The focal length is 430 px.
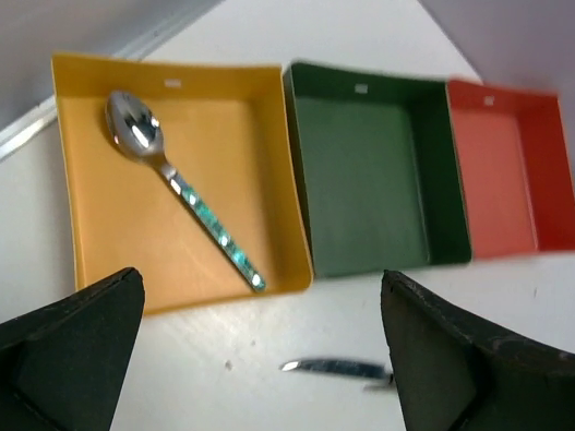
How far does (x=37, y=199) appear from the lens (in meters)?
0.337

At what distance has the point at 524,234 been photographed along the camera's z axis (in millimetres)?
556

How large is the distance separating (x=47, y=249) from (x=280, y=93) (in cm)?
23.4

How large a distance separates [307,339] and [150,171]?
21.3 cm

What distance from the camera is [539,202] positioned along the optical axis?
22.07 inches

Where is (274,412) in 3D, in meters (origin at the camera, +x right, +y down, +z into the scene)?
(-0.012, 0.179, 0.380)

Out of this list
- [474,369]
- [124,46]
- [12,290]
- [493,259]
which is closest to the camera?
[474,369]

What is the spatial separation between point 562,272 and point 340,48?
414mm

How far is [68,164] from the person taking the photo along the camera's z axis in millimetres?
349

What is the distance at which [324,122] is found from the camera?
0.464 metres

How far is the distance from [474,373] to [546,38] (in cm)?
56.3

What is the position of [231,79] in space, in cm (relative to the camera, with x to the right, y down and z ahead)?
(-4.9, -11.9, 37.6)

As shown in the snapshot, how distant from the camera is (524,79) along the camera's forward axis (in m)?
0.561

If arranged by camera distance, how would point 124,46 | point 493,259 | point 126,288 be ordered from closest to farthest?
1. point 126,288
2. point 124,46
3. point 493,259

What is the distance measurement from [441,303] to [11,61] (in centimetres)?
34.7

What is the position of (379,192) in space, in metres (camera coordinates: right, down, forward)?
(0.100, -0.025, 0.474)

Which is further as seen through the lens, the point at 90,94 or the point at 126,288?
the point at 90,94

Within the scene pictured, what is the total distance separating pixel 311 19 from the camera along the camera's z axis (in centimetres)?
48.6

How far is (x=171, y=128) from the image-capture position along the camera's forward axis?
393 mm

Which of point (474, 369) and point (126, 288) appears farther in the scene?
point (126, 288)

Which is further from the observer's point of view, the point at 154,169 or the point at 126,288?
the point at 154,169

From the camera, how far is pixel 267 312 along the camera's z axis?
1.301ft

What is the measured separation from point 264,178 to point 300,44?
0.540 ft
